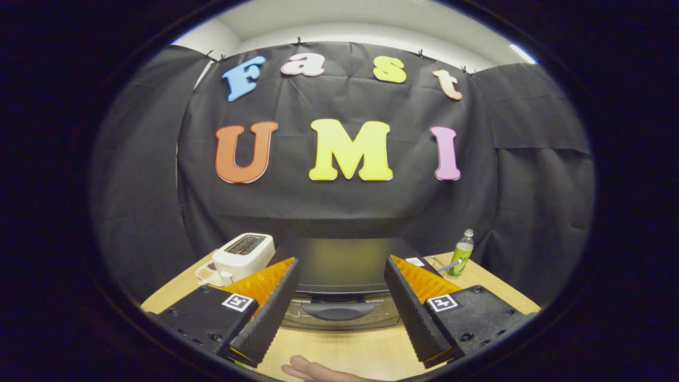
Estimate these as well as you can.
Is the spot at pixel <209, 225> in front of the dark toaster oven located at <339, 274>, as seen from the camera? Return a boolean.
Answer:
false
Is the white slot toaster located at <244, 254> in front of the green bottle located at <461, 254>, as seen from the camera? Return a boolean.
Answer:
true
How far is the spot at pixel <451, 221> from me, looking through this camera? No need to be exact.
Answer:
69 centimeters
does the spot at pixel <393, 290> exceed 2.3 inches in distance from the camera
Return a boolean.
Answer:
true
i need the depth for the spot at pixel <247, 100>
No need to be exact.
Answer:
58 centimeters
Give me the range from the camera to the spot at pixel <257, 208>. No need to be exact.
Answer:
59 centimeters
